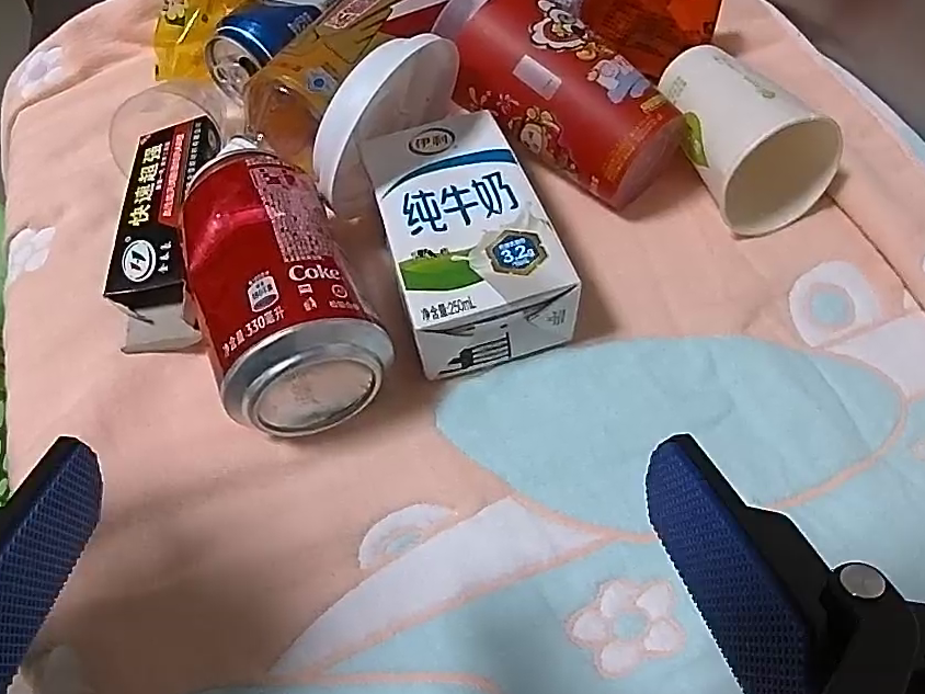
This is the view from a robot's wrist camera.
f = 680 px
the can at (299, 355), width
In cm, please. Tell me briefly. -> 5.7 cm wide.
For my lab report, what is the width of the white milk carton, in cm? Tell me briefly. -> Around 6.2 cm across.
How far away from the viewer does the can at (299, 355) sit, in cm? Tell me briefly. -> Roughly 21.7 cm from the viewpoint.
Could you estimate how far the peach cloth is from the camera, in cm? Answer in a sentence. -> It's about 21.1 cm away.
